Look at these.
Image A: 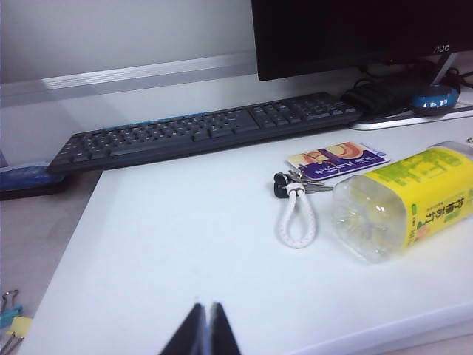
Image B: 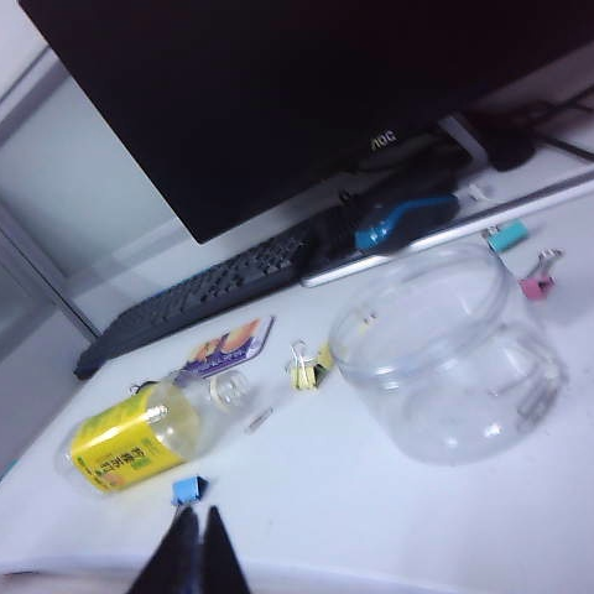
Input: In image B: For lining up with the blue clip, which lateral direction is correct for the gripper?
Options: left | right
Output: left
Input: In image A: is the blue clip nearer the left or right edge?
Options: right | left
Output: left
